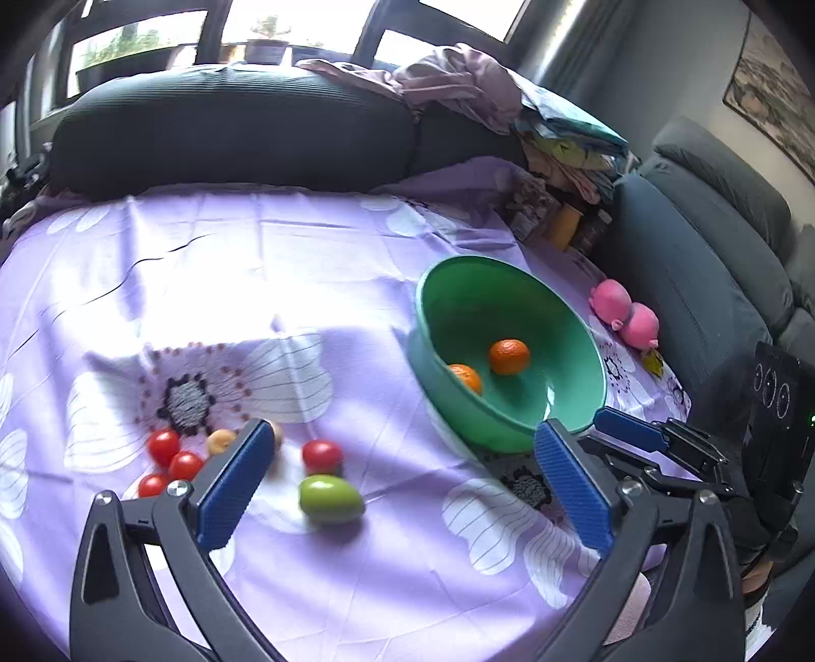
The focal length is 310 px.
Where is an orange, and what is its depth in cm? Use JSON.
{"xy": [510, 357], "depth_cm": 30.5}
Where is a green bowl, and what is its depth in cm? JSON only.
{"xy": [473, 302], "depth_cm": 34.6}
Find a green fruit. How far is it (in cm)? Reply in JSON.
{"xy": [329, 499], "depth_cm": 16.7}
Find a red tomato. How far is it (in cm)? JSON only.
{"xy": [162, 444], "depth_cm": 15.1}
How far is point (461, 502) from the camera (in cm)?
19.1
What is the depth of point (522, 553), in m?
0.178
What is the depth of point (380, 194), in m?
0.536
